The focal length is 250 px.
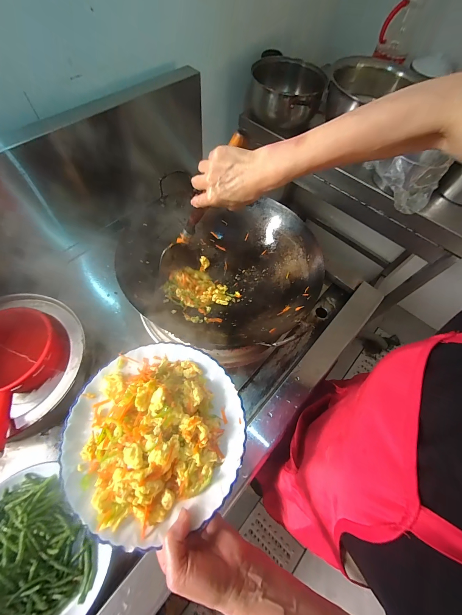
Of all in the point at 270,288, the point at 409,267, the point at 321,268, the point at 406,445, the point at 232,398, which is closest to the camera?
the point at 406,445

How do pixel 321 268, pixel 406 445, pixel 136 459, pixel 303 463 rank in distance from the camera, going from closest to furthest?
pixel 406 445 → pixel 136 459 → pixel 303 463 → pixel 321 268

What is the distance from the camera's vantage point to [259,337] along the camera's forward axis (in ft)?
1.57

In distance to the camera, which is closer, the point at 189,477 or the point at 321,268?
the point at 189,477

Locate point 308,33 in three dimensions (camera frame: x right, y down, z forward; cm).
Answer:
(28.3, -100.2, 92.4)

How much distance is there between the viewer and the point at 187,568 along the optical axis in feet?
0.86

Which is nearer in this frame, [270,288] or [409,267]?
[270,288]

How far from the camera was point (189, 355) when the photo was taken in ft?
1.30

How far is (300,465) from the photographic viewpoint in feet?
1.37

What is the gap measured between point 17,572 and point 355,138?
777mm

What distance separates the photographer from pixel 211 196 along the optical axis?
0.39 m

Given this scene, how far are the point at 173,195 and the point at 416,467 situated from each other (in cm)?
64.8

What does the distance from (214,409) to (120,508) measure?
0.15 m

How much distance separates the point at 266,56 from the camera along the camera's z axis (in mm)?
776

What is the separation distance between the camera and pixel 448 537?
0.16 meters

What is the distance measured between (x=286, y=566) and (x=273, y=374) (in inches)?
36.55

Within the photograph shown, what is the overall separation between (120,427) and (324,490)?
0.27 metres

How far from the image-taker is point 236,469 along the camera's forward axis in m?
0.32

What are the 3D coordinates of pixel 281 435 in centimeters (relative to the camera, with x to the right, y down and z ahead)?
(10.6, 26.9, 53.2)

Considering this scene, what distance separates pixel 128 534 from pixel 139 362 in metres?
0.20

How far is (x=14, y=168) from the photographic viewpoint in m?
0.64

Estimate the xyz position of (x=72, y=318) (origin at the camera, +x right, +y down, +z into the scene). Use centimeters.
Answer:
(-36.3, 2.6, 57.8)

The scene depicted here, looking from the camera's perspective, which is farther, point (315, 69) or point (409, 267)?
point (409, 267)
